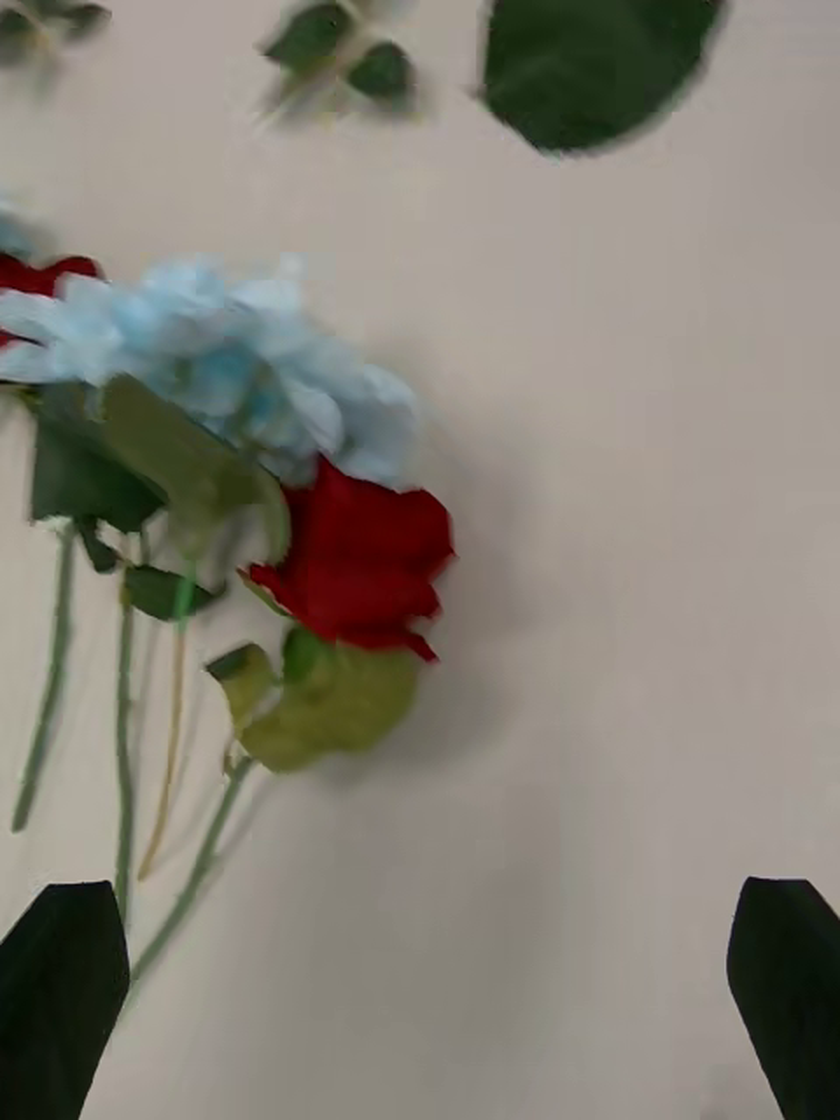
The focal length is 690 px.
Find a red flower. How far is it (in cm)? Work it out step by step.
Location: (350, 562)
Edge pixels: (333, 638), (381, 486)
Size in the image = √((381 − 333)² + (638 − 486)²) = 159 px
Actual size ≈ 5.9 cm
Distance = focal length × actual size / size in the image = 690 × 5.9 / 159 = 25.6 cm
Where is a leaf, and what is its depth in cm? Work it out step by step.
Location: (555, 76)
Edge pixels: (483, 75), (690, 75)
Size in the image = 690 − 483 = 207 px
Actual size ≈ 8.7 cm
Distance = focal length × actual size / size in the image = 690 × 8.7 / 207 = 29.0 cm
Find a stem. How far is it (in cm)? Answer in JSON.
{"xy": [62, 604], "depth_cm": 38.5}
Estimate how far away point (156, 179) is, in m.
0.398
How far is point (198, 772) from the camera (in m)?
0.333
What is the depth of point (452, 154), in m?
0.317
